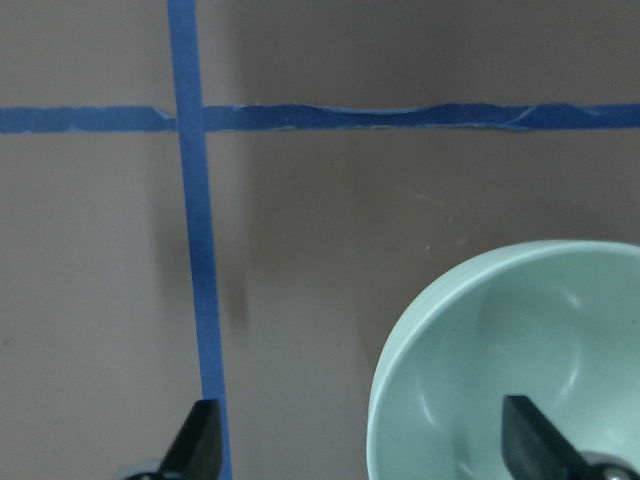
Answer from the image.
Lining my fingers up with the green bowl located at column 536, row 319 takes a sideways move of 3 inches to the right.
Pointing the TCP at the green bowl means moving it in the image up.
